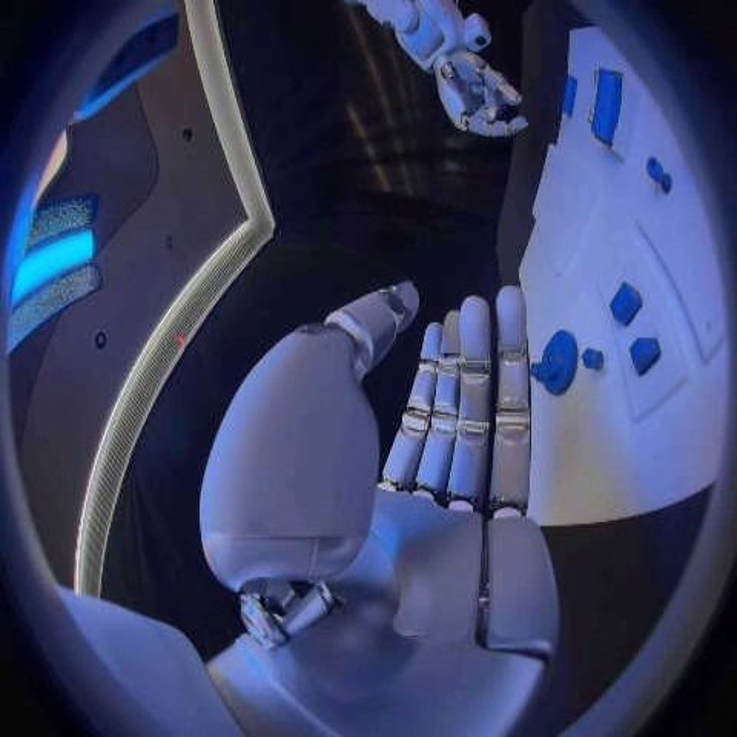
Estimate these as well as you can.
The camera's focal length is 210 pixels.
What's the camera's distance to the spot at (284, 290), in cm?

~105.0 centimeters

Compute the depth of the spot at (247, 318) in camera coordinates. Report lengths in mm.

~1044 millimeters

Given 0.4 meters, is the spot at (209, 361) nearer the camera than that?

no

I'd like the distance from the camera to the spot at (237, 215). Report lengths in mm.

~1184 millimeters

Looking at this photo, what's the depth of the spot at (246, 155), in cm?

~109.6 centimeters

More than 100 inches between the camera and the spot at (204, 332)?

no

